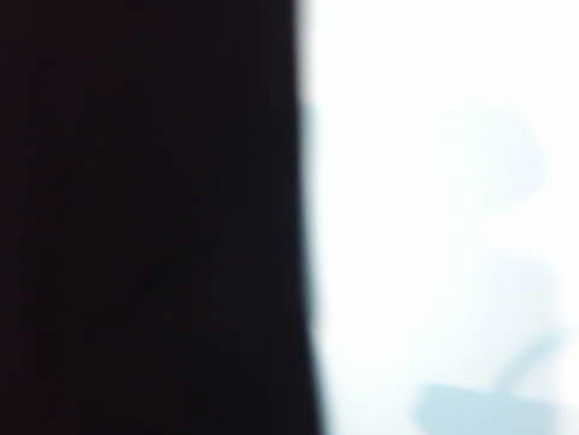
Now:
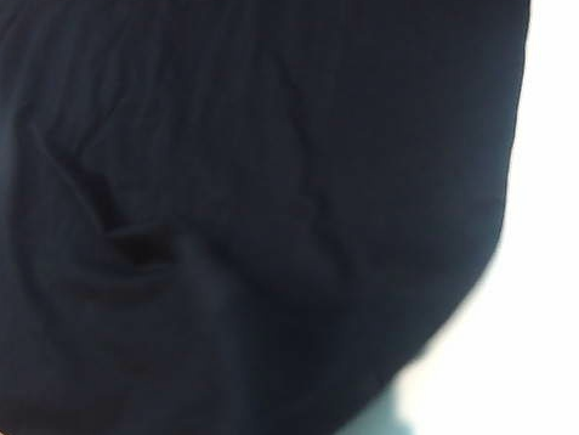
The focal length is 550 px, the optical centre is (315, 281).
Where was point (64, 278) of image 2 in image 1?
out of view
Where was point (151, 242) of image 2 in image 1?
out of view
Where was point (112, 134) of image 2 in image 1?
out of view
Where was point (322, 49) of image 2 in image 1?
out of view
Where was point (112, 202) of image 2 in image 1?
out of view
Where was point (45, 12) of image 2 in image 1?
out of view
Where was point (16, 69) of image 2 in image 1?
out of view
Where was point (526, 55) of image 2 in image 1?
out of view
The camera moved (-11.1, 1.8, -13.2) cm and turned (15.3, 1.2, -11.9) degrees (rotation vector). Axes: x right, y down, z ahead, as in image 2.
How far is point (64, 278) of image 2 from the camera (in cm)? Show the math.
Same point in image 1: out of view, so can't triangulate
Estimated depth: about 42.4 cm
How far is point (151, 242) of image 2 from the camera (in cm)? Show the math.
Same point in image 1: out of view, so can't triangulate
Estimated depth: about 39.7 cm
